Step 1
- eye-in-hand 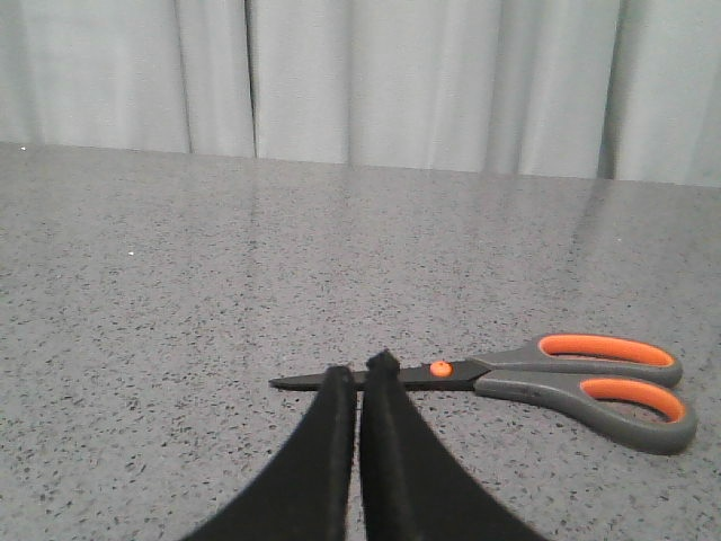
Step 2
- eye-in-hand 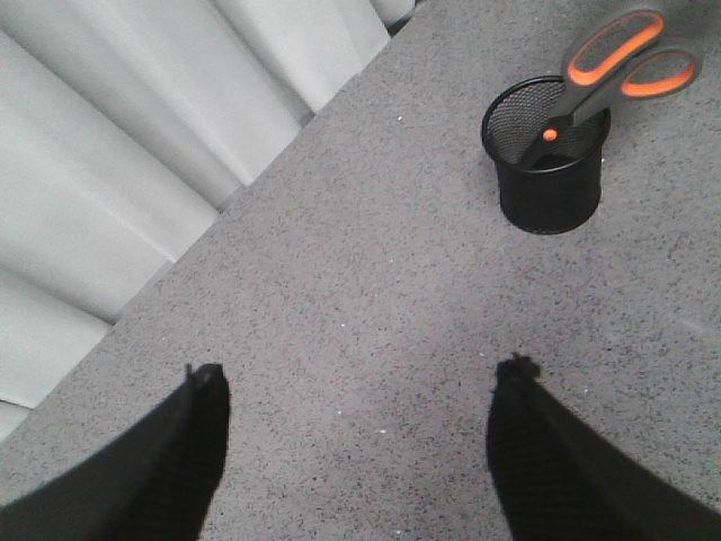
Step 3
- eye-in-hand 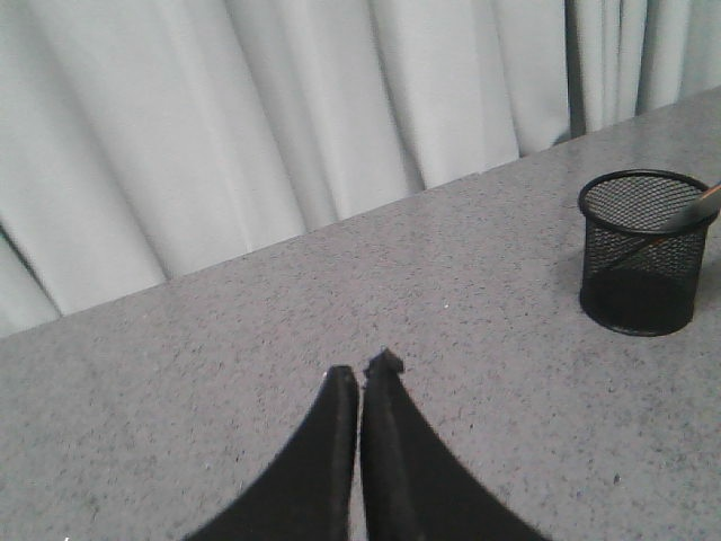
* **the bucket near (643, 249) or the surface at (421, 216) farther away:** The surface at (421, 216)
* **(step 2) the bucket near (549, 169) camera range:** 15.1 inches
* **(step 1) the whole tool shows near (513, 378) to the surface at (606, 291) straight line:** 6.0 inches
